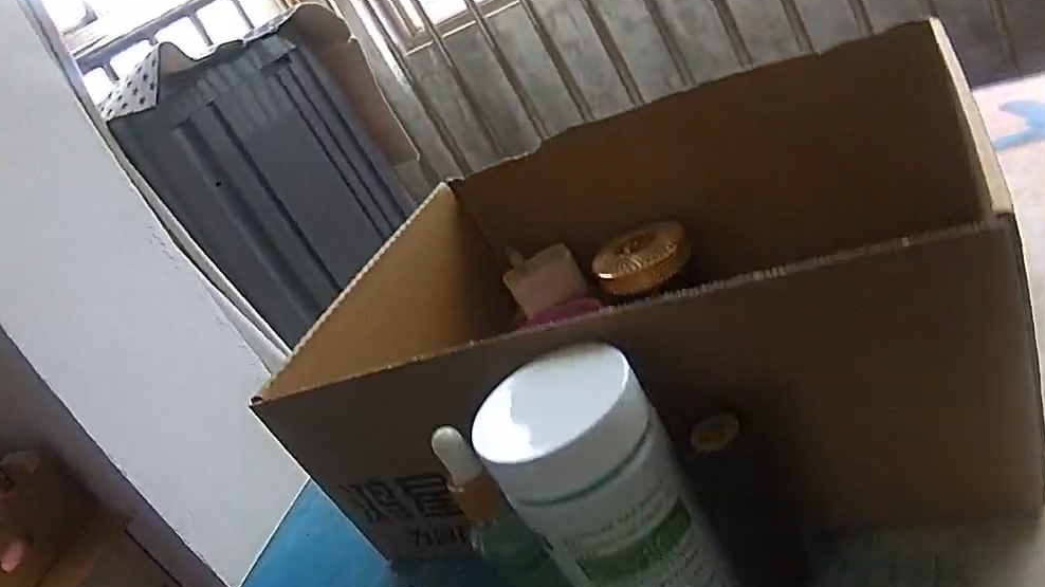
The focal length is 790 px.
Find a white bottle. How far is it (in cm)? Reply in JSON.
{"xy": [604, 491], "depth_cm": 22.2}
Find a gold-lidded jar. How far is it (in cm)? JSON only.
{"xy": [641, 258], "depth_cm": 41.8}
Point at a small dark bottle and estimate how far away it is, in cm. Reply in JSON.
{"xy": [773, 544], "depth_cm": 25.6}
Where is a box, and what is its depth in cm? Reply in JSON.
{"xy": [868, 374], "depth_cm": 23.1}
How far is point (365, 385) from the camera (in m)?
0.312
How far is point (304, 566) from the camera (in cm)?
45.5
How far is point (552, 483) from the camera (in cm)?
22.0
